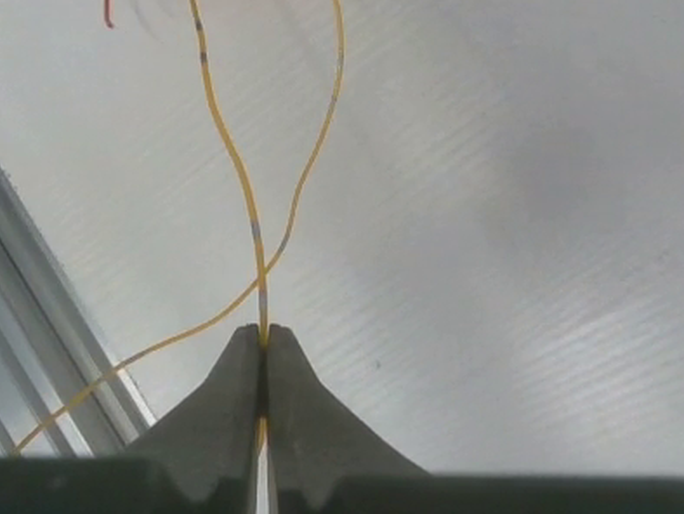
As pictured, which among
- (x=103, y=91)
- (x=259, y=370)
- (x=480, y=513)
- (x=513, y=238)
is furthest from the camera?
(x=103, y=91)

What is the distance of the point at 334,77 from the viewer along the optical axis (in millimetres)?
270

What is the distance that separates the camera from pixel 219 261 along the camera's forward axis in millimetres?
288

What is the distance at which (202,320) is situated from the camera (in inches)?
11.52

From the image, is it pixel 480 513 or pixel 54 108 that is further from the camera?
pixel 54 108

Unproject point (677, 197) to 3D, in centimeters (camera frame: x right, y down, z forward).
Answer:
(11.8, -2.1, 25.1)

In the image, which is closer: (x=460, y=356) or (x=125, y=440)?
(x=460, y=356)

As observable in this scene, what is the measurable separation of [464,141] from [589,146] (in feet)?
0.14

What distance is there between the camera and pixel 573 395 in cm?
26.6

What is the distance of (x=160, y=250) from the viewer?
11.54 inches

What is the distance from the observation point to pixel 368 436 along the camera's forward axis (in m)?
0.09

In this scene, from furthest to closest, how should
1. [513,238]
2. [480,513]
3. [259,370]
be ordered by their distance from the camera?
[513,238] → [259,370] → [480,513]

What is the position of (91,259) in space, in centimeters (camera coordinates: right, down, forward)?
(-11.5, 0.1, 30.1)

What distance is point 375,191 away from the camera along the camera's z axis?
27.2 centimetres

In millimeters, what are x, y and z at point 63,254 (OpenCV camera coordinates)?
(-130, -1, 304)

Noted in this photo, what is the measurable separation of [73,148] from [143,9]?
69 mm

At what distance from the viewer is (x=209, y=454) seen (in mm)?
81

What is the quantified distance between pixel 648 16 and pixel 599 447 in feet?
0.52

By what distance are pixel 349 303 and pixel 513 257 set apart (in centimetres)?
6.6

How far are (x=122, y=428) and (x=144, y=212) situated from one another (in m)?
0.10

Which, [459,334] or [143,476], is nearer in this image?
[143,476]

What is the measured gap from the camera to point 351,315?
0.917ft

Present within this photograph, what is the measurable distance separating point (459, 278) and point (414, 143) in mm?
55
